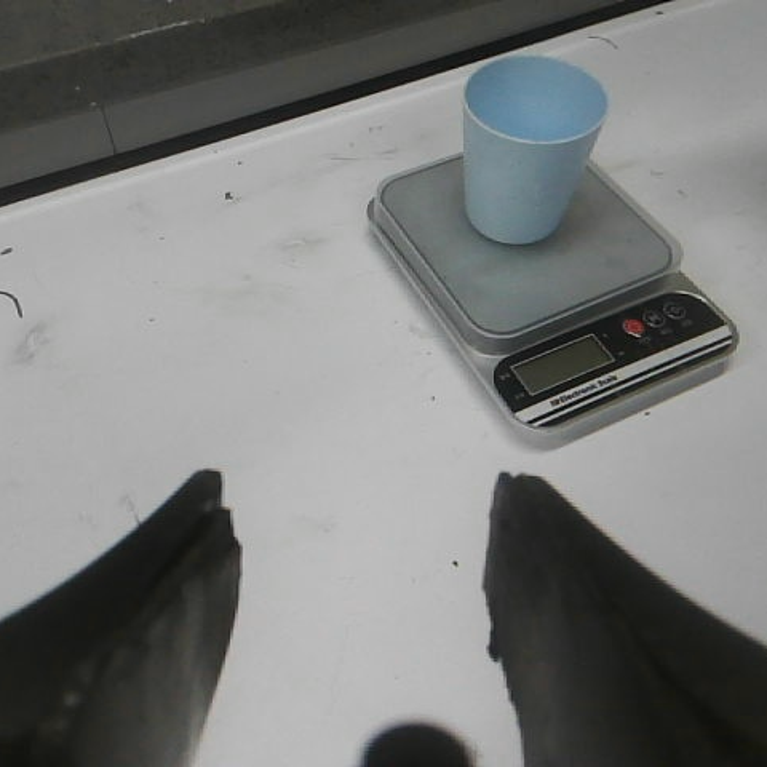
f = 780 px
Would the cup be cut away before the middle if you cropped the photo bit by bit from its right side? yes
If the scale at pixel (580, 326) were pushed a little toward the right edge of the frame, would it get farther from the centre? yes
Turning the photo upside down by flipping it top to bottom, on which side would the cup appear, left or right? right
